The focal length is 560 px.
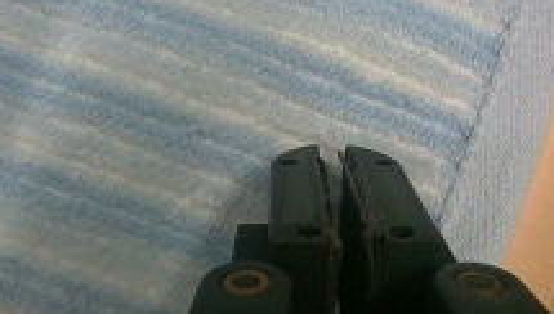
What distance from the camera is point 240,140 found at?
130 millimetres

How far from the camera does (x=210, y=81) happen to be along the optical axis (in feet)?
0.427

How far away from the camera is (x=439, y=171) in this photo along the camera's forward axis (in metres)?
0.134

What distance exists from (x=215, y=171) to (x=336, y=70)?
0.037 m

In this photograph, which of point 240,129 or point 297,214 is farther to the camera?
point 240,129

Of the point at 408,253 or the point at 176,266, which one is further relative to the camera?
the point at 176,266

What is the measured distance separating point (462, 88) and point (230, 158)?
0.058 meters

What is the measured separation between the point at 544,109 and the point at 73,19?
0.115 meters

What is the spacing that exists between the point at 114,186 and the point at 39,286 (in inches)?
1.11

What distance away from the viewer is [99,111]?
0.128 metres

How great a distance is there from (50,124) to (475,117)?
3.94 inches

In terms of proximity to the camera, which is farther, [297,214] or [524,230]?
[524,230]

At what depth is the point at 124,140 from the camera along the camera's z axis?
0.420 ft

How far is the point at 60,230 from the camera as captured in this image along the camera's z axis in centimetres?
12.6

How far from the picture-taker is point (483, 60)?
136mm

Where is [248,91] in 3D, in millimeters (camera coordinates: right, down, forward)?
(-7, -15, 131)

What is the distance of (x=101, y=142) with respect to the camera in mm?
128

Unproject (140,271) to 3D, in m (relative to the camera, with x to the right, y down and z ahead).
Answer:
(-0.031, 0.026, 0.127)

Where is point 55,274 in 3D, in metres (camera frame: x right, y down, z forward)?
(-0.050, 0.027, 0.125)

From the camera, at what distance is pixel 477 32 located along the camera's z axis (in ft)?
0.447
